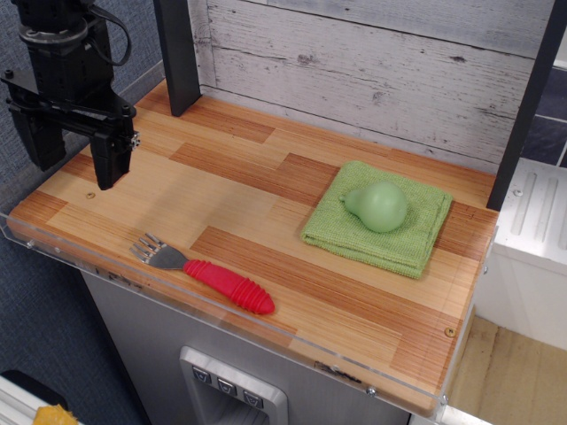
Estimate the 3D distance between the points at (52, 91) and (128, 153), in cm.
6.5
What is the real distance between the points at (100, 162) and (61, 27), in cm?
9.0
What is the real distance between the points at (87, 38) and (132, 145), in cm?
7.1
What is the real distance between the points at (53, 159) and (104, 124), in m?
0.076
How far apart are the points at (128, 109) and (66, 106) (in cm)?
4.0
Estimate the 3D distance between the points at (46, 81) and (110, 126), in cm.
4.7
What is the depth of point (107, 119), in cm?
35.5
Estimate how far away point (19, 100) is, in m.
0.368
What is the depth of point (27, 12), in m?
0.309
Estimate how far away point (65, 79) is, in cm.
33.3
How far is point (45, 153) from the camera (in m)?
0.392
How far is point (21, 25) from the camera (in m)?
0.323
